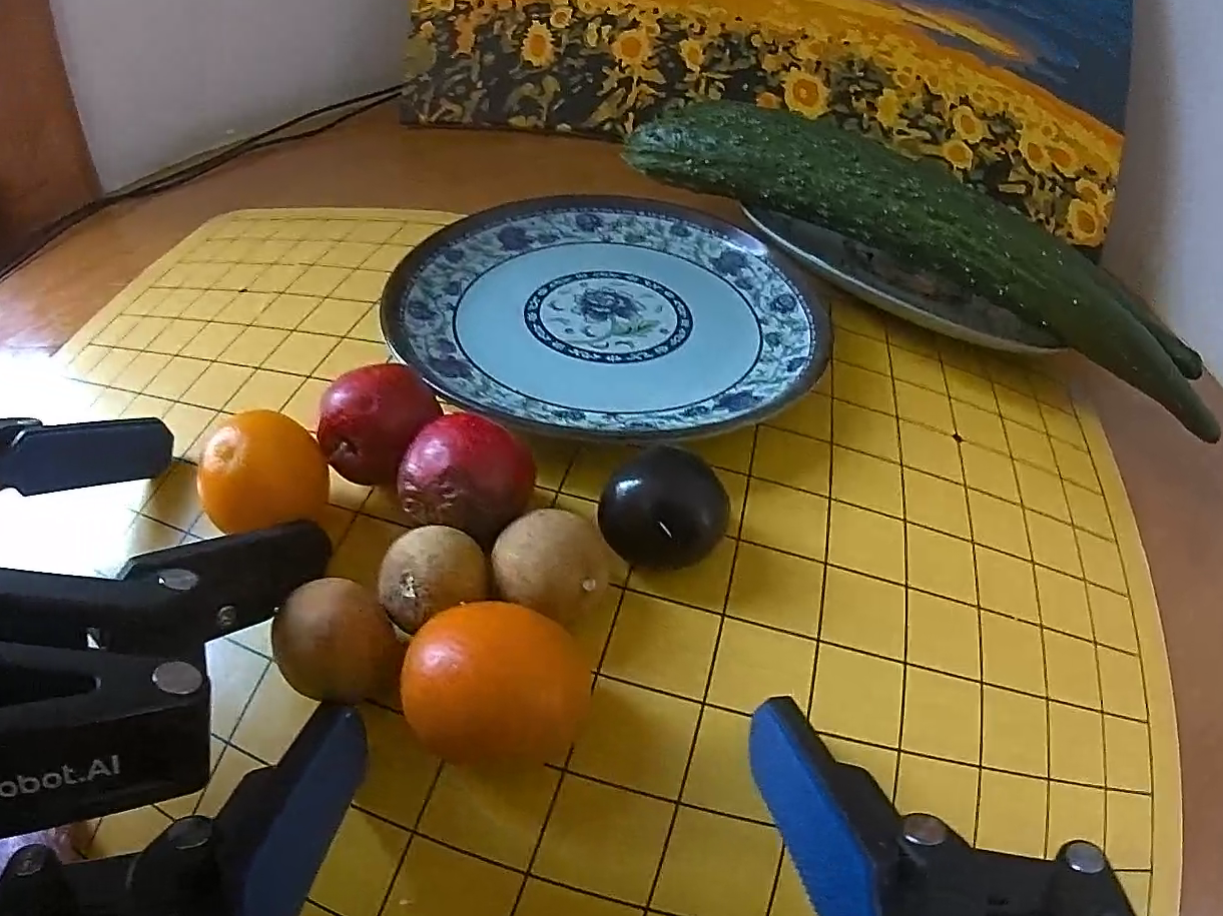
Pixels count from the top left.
(1) Sweeping across the image from its right edge, which of the dark fruit at 661,510 or the brown fruit at 434,569 would the gripper draw level with first?
Solution: the dark fruit
(2) If the wrist camera were aimed at the dark fruit at 661,510, which way should it pan to aim at the brown fruit at 434,569, right or left?
Solution: left
